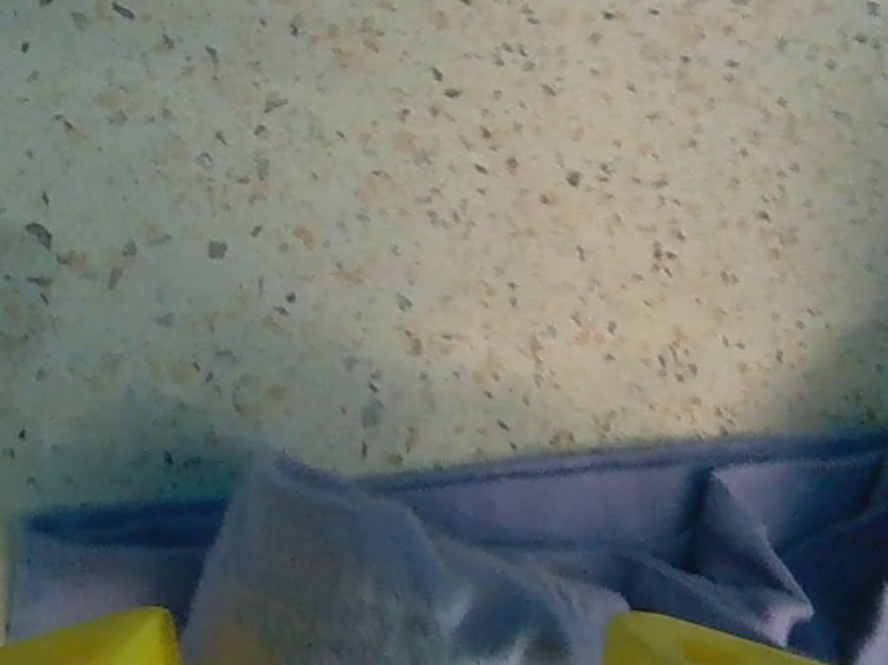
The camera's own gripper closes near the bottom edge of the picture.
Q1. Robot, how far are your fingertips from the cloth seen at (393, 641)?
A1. 0.3cm.

